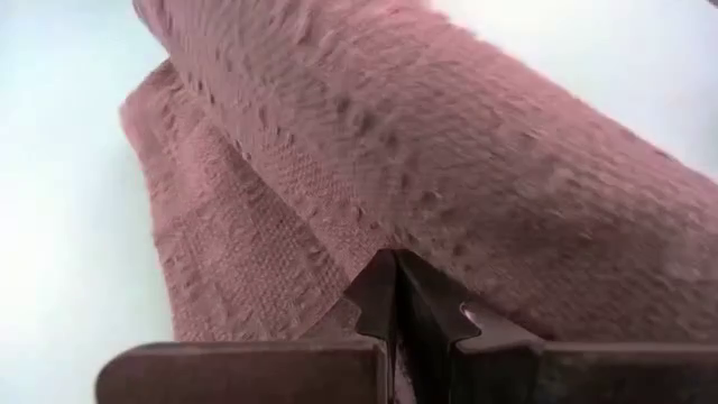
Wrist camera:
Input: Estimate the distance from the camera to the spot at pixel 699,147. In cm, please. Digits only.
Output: 11.5
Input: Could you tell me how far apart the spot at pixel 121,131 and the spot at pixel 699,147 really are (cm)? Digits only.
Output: 23.8
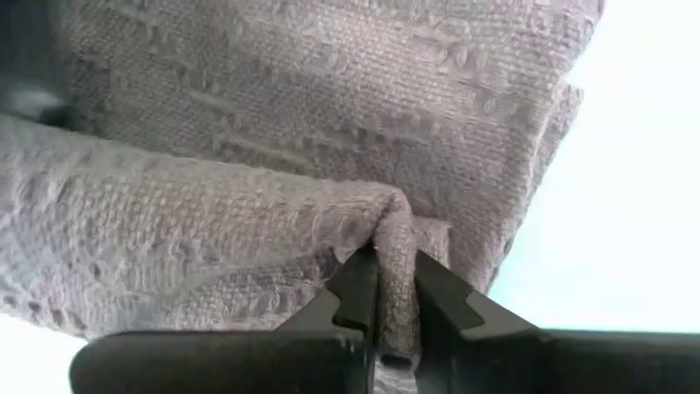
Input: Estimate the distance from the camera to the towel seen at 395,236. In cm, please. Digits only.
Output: 9.4
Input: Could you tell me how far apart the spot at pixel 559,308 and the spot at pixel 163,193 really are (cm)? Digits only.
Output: 13.9
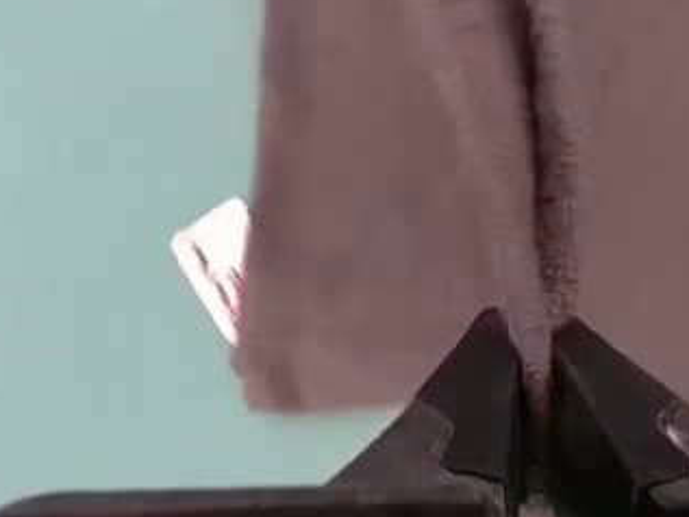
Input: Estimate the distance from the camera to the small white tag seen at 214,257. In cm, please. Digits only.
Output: 30.9
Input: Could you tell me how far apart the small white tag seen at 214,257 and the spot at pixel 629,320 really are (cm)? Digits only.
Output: 17.1
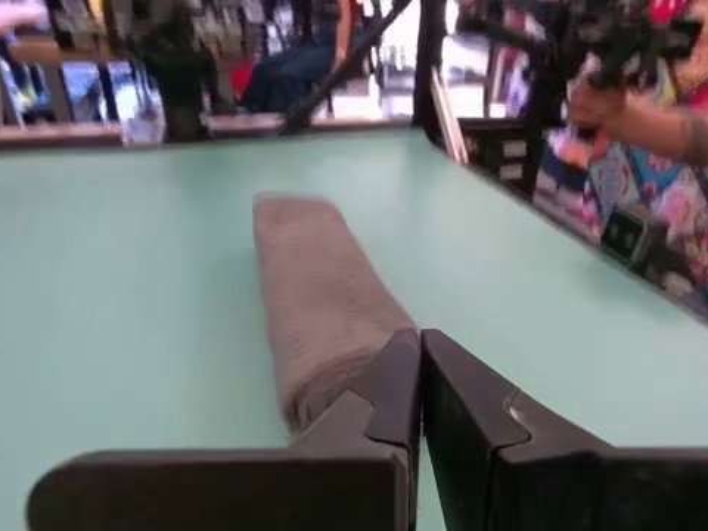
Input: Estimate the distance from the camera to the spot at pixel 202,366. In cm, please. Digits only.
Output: 31.7
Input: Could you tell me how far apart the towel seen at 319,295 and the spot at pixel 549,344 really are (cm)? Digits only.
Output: 17.9
